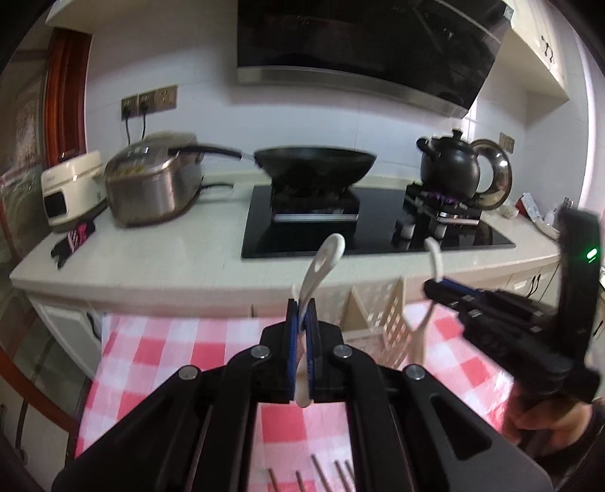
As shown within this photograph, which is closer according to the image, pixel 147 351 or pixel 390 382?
pixel 390 382

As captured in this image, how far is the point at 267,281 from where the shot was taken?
1.147 feet

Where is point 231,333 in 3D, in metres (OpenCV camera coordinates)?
(-0.120, 0.144, 0.370)

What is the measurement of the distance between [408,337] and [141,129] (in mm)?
1014

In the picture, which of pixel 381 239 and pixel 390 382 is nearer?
pixel 390 382

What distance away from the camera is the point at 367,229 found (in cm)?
51.3

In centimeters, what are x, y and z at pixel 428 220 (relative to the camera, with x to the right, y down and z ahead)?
(36.1, -8.1, 59.1)

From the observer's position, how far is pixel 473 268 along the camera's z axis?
1.314 ft

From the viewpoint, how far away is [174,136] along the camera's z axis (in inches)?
20.54

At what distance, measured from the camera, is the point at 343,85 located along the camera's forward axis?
2.091 feet

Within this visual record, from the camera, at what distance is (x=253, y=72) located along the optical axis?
0.562 meters

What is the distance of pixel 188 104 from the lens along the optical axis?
2.125ft

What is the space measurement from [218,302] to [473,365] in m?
0.459

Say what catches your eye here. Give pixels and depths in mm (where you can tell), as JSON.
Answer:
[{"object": "white slotted basket", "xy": [382, 318], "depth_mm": 303}, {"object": "long white spoon", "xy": [321, 265]}, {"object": "checked tablecloth", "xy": [159, 352], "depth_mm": 312}]

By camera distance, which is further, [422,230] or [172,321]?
[422,230]

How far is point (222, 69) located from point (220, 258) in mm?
691

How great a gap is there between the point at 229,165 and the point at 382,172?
609 mm

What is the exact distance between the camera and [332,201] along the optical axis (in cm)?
53.3
